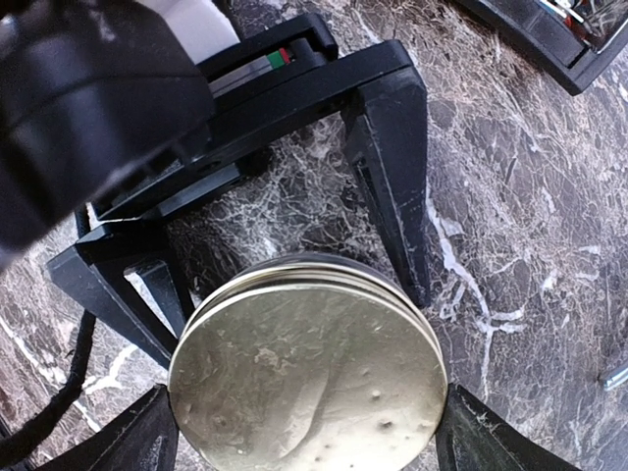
From the fingertips, the distance to the round tan metal lid seen at (x=308, y=377) comes to 1.6 cm.
